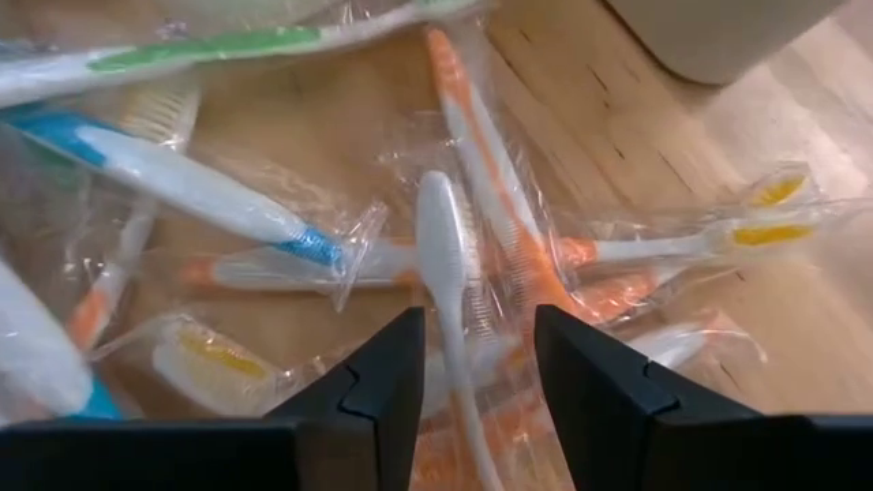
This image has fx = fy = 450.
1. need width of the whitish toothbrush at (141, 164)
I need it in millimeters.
12 millimeters
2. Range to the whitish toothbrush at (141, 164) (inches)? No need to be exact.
4 inches
